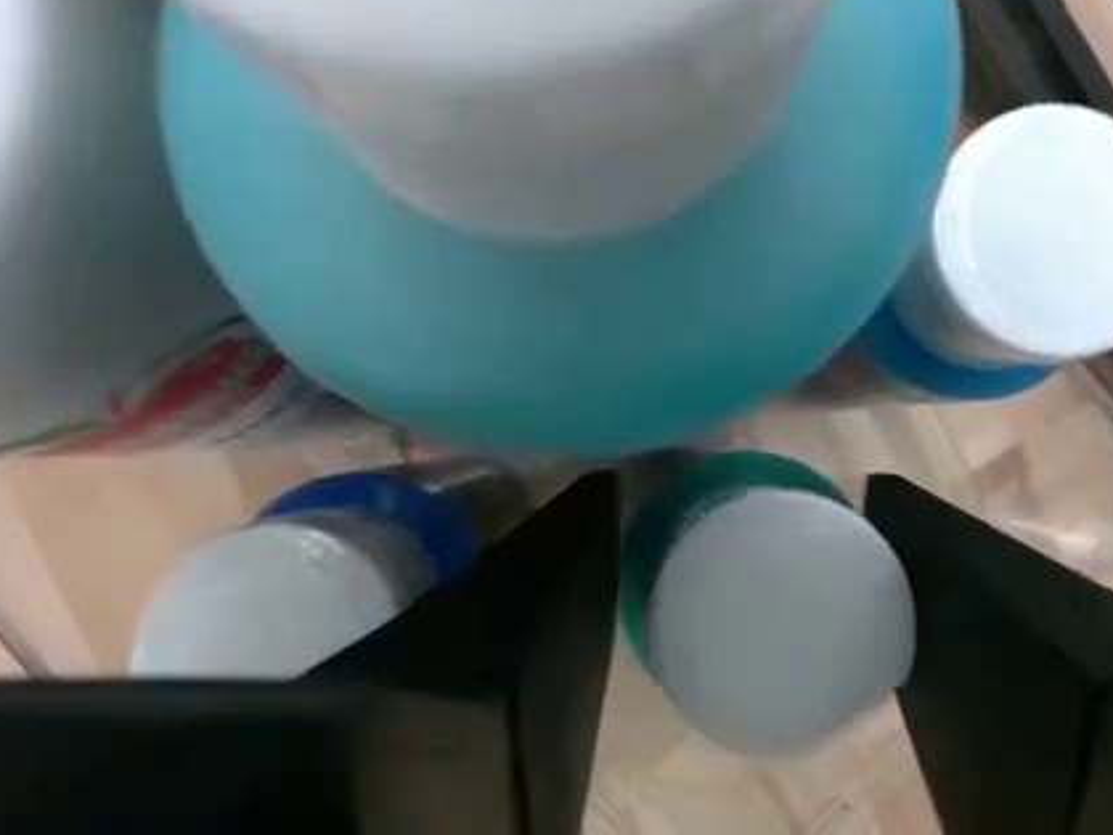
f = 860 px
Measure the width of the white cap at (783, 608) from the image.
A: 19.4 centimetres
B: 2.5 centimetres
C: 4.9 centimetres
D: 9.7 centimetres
B

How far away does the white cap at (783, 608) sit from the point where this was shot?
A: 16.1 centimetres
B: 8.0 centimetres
B

